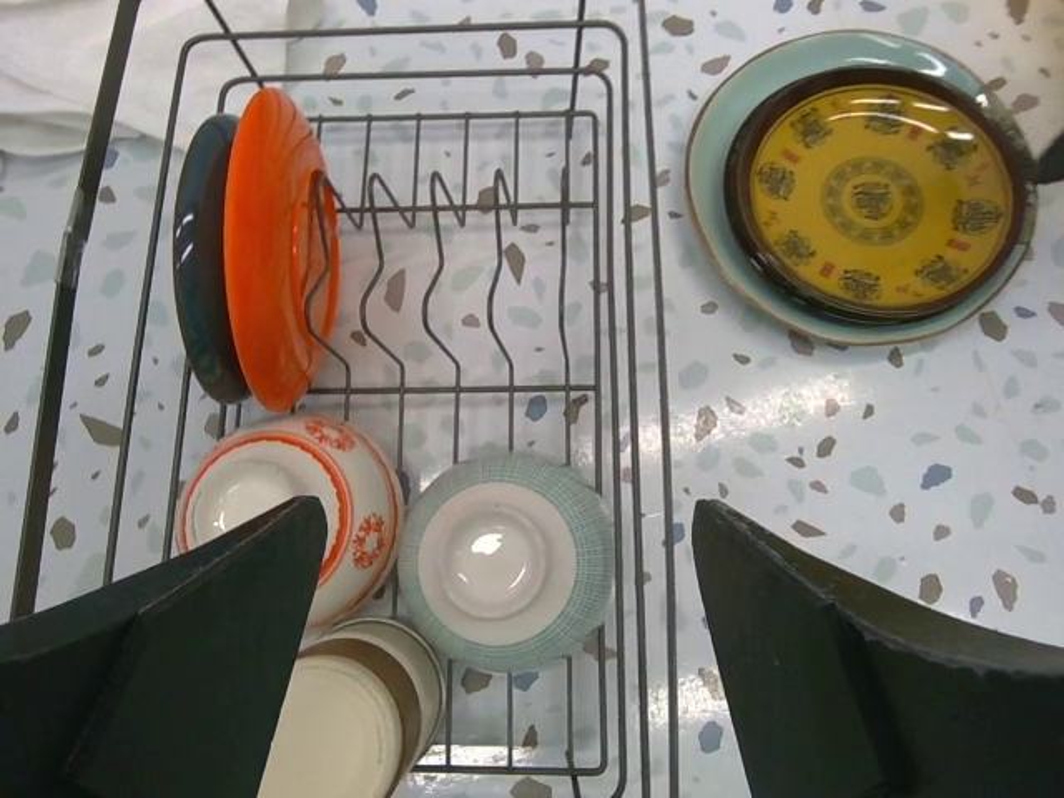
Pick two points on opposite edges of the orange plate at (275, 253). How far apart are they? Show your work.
Actual size ≈ 14.0 cm
Edge pixels: (282, 93), (282, 409)
Size in the image = 409 - 93 = 316 px
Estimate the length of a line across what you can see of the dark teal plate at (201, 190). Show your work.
Actual size ≈ 11.7 cm
Edge pixels: (201, 126), (215, 400)
Size in the image = sqrt((215 - 201)^2 + (400 - 126)^2) = 274 px
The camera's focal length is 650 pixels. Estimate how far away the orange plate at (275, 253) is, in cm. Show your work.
Depth = focal length * actual size / size in the image = 650 * 14.0 / 316 = 28.8 cm
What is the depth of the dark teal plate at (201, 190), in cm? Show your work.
Depth = focal length * actual size / size in the image = 650 * 11.7 / 274 = 27.8 cm
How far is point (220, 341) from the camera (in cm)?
27.0
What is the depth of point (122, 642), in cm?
7.5
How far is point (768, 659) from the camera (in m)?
0.10
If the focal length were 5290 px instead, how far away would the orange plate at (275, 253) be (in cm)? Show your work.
Depth = focal length * actual size / size in the image = 5290 * 14.0 / 316 = 234.4 cm
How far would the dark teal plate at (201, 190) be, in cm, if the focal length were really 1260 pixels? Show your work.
Depth = focal length * actual size / size in the image = 1260 * 11.7 / 274 = 53.8 cm
